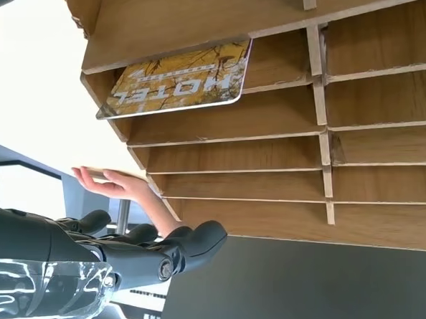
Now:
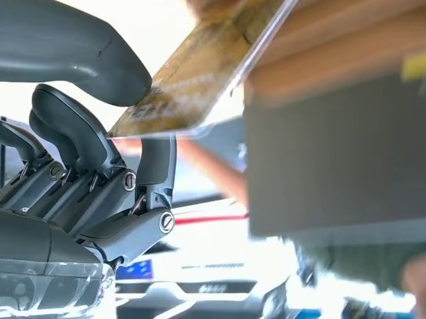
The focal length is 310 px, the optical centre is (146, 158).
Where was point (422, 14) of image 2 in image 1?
[321, 213]
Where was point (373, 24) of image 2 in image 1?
[285, 204]
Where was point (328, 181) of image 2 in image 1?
[233, 309]
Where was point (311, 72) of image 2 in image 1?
[229, 225]
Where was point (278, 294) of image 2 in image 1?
out of view
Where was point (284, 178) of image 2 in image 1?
[200, 291]
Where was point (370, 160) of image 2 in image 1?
[272, 302]
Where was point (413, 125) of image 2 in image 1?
[314, 282]
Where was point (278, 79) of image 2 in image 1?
[202, 219]
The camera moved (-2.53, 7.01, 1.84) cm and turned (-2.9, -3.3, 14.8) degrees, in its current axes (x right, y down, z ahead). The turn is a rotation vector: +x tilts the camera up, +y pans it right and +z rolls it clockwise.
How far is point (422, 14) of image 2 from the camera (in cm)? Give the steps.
Same point in image 1: (321, 213)
Lens distortion: small
With the camera's turn undone = (321, 213) rotated by (2.9, 3.3, -14.8) degrees = (351, 149)
Shift in y = 149 − 14 = 135 px
Pixels from centre = 149 − 158 = -9 px
Depth = (focal length × move down − pixels from centre × move ahead) ÷ shift = (310 × 7.01 − (-9) × 1.84) ÷ 135 = (2173.1 − (-16.56)) ÷ 135 = 2189.66 ÷ 135 = 16.2 cm
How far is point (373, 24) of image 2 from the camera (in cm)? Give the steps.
Same point in image 1: (285, 204)
Lens distortion: small
With the camera's turn undone = (285, 204) rotated by (2.9, 3.3, -14.8) degrees = (312, 149)
Shift in y = 149 − 24 = 125 px
Pixels from centre = 149 − 158 = -9 px
Depth = (focal length × move down − pixels from centre × move ahead) ÷ shift = (310 × 7.01 − (-9) × 1.84) ÷ 125 = (2173.1 − (-16.56)) ÷ 125 = 2189.66 ÷ 125 = 17.5 cm
